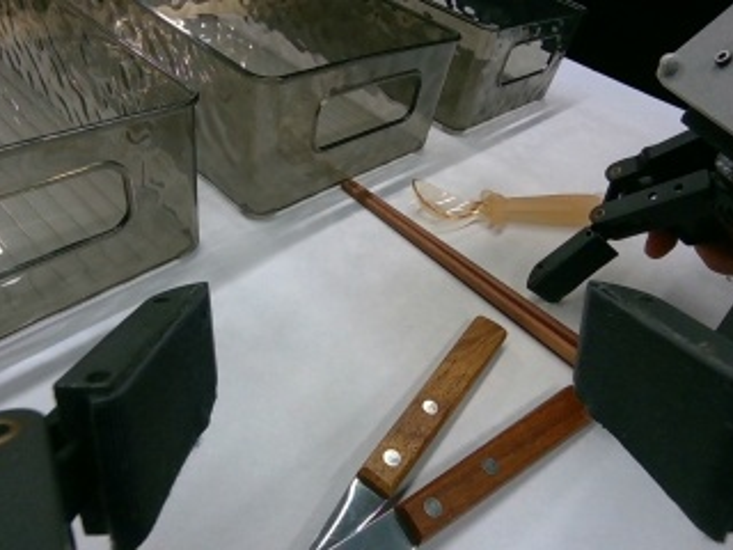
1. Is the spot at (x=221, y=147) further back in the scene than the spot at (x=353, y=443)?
yes
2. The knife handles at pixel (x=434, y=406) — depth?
Around 18.4 cm.
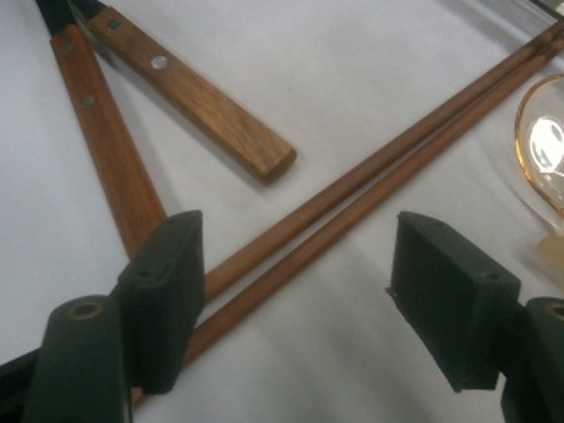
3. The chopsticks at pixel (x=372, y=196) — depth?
Around 13.0 cm.
